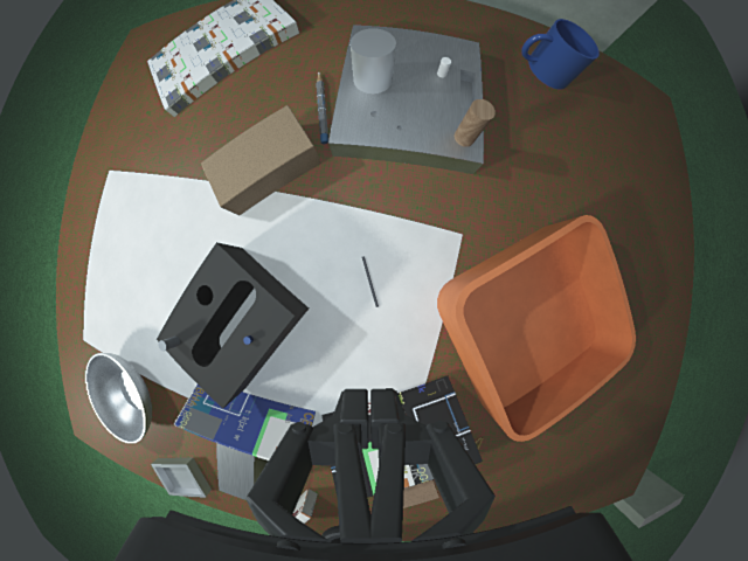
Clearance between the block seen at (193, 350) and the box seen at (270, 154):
4 cm
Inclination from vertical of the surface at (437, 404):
45 degrees
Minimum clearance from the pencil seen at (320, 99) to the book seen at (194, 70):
11 cm
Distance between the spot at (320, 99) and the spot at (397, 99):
11 cm
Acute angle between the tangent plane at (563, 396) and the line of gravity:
0 degrees
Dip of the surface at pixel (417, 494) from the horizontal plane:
0 degrees
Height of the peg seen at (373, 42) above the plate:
7 cm
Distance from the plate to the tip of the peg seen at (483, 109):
7 cm
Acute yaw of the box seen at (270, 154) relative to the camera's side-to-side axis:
31 degrees
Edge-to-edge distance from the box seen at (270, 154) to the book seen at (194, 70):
16 cm
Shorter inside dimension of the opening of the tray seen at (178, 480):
6 cm
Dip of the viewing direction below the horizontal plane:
89 degrees
